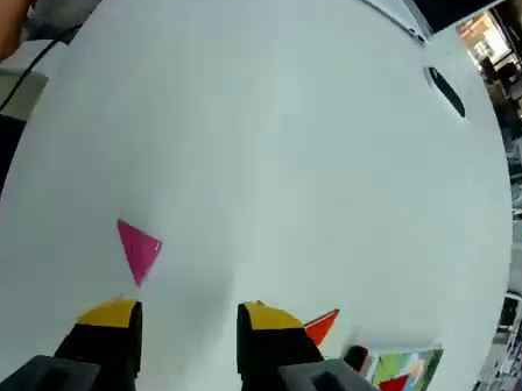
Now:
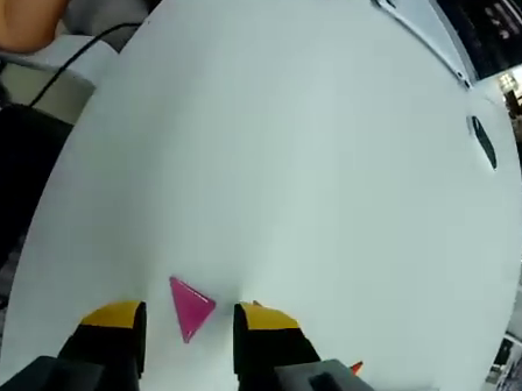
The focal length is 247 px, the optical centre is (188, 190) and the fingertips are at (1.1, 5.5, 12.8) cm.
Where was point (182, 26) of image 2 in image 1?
[122, 18]
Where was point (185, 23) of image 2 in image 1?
[125, 16]
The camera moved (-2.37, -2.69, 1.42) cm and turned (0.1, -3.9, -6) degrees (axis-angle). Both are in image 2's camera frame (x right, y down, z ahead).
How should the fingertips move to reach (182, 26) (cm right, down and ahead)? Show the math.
Match in image 1: (122, 18)
Lens distortion: too large to triangulate
Estimated depth ≈ 15.7 cm
Right of the camera ≈ -0.5 cm
Down from the camera ≈ -12.5 cm
Offset = (right, down, depth) - fingertips = (-0.5, -12.5, 15.7) - (1.1, 5.5, 12.8) = (-1.6, -18.0, 2.9) cm
Between the fingers? no
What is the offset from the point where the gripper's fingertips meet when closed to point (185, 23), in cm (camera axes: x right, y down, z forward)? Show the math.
Match in image 1: (125, 16)
Lens distortion: too large to triangulate
Estimated depth ≈ 15.8 cm
Right of the camera ≈ -0.2 cm
Down from the camera ≈ -12.8 cm
Offset = (right, down, depth) - fingertips = (-0.2, -12.8, 15.8) - (1.1, 5.5, 12.8) = (-1.3, -18.3, 3.0) cm
Between the fingers? no
